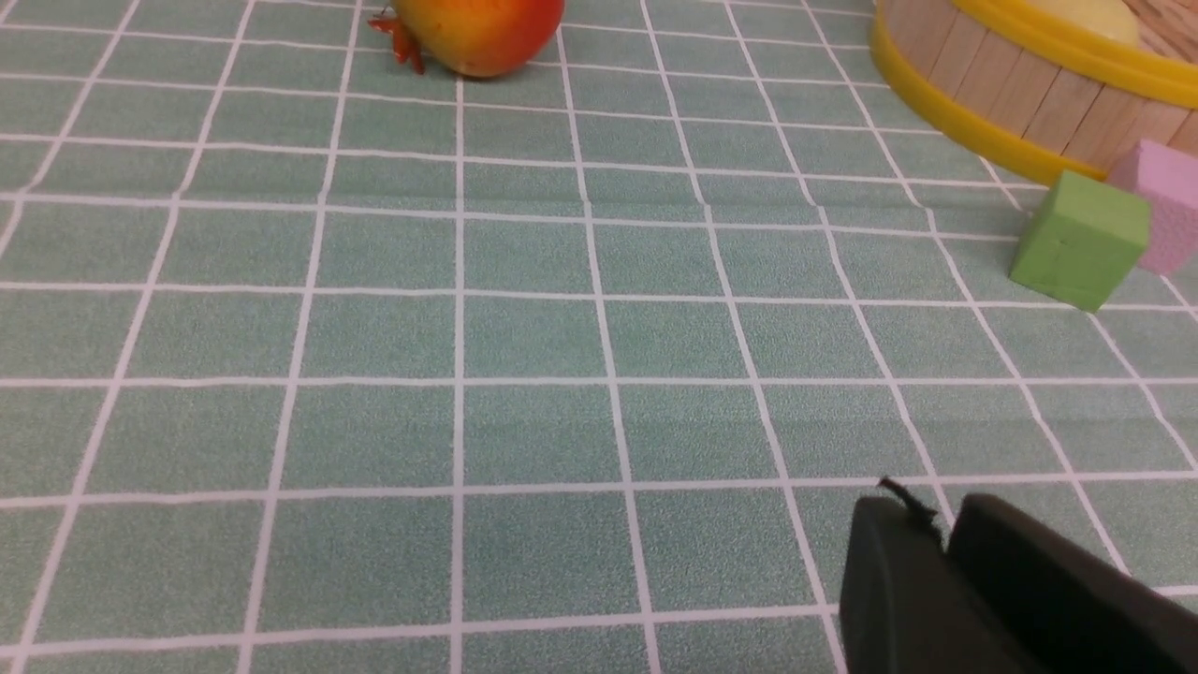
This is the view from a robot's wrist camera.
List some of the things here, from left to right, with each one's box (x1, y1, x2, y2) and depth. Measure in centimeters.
- wooden basket: [870, 0, 1198, 184], 35.8 cm
- green block: [1009, 171, 1151, 313], 30.4 cm

